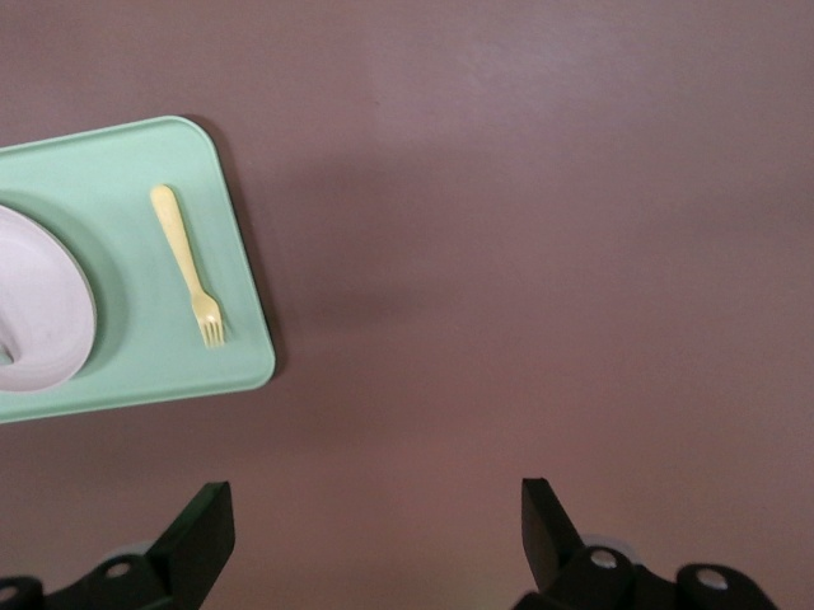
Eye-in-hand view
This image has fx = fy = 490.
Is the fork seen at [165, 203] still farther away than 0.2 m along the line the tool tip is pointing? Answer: yes
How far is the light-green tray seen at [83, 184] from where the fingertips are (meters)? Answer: 0.434
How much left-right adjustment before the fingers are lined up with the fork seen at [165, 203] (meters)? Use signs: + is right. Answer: -0.207
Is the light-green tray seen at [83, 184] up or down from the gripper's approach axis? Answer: up
